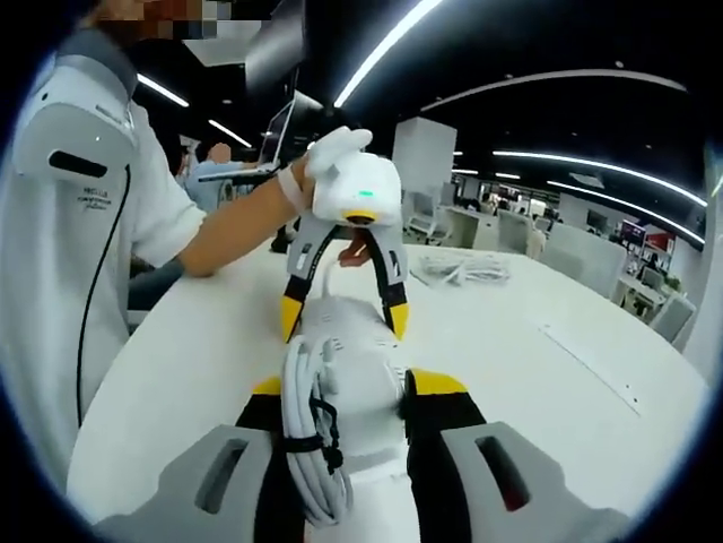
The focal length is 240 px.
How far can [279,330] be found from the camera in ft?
0.816

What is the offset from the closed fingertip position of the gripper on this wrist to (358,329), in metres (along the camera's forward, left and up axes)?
(0.089, 0.014, 0.001)

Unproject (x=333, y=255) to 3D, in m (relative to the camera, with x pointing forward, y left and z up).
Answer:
(0.525, 0.061, 0.036)

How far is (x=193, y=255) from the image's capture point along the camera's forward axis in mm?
311

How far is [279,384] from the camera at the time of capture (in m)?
0.087

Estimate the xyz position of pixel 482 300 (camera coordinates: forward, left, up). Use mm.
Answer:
(393, -222, -53)

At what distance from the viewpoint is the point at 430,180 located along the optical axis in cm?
459.8

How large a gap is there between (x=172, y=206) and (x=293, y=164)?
0.209 metres

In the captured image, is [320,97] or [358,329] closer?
[358,329]

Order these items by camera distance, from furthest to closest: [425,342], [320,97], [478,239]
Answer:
1. [320,97]
2. [478,239]
3. [425,342]

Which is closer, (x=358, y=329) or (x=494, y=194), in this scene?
(x=358, y=329)

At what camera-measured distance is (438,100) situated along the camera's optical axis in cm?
334.0

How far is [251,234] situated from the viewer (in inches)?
12.19

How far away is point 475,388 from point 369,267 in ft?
1.066

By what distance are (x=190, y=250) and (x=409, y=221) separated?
10.380 feet

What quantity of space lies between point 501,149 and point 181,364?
5.730m

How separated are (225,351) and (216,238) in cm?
18.6

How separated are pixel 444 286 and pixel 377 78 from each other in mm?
4307

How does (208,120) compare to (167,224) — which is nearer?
(167,224)

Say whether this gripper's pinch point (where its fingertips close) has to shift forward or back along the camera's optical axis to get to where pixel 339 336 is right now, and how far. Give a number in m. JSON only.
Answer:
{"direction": "forward", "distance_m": 0.075}

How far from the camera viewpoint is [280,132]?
2.217 feet

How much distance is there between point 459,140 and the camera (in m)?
4.741

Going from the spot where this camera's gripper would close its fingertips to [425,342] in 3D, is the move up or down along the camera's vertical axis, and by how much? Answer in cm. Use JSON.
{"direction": "down", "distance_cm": 2.7}

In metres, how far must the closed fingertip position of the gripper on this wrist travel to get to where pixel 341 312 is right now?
0.121

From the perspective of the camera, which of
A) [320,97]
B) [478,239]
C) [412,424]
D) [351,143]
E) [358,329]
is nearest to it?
[412,424]

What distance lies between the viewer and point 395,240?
242mm

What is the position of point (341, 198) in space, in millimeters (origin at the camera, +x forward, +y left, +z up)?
(171, 14, 54)
